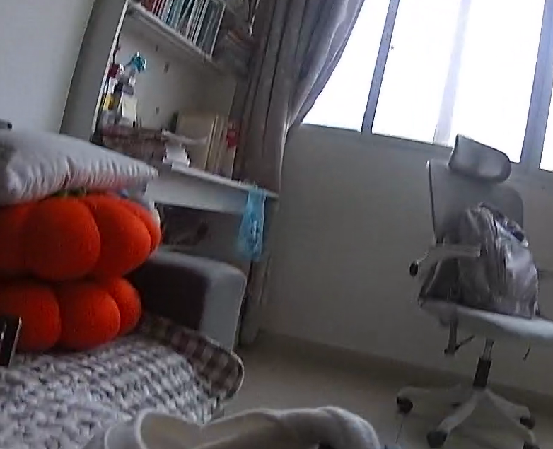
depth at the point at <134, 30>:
1760mm
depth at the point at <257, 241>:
2168mm
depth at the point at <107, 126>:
1603mm
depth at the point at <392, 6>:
2441mm
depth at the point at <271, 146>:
2395mm
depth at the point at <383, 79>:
2454mm
